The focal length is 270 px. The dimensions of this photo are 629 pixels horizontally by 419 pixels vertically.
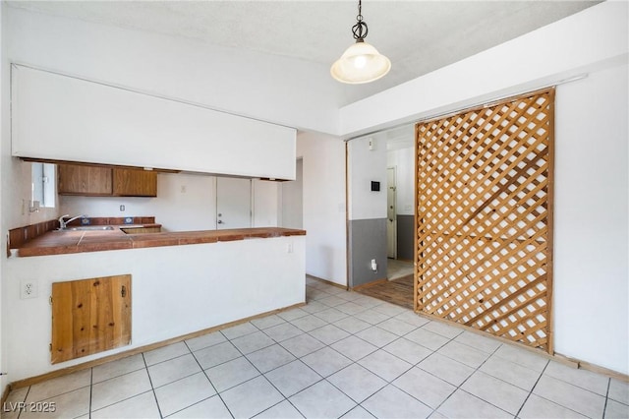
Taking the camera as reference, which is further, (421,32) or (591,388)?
(421,32)

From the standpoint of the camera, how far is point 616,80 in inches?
72.6

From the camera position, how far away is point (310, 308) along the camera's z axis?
3.08m

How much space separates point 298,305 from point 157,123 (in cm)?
232

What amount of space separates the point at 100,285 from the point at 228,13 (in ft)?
7.74

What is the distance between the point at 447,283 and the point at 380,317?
30.3 inches

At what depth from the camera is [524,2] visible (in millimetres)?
2236

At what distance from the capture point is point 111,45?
2090 millimetres

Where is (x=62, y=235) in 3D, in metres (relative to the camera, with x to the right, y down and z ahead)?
(-2.25, 0.23, 2.39)

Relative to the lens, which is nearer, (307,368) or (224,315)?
(307,368)

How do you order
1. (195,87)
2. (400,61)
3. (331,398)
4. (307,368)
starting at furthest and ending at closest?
(400,61) > (195,87) > (307,368) > (331,398)

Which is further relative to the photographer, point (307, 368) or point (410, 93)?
point (410, 93)

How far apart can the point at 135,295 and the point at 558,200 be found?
338cm

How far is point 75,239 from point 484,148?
354 cm

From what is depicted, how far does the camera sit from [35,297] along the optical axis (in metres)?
1.78

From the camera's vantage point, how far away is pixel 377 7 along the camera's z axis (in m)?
2.28

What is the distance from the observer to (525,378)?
1834mm

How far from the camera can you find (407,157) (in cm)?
593

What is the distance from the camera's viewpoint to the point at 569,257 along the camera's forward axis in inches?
80.4

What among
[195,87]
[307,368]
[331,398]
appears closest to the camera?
[331,398]

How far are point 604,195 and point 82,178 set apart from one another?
546cm

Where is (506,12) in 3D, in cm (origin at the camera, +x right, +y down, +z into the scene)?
(168, -173, 235)

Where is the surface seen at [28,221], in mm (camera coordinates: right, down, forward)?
(-2363, 102, 2223)
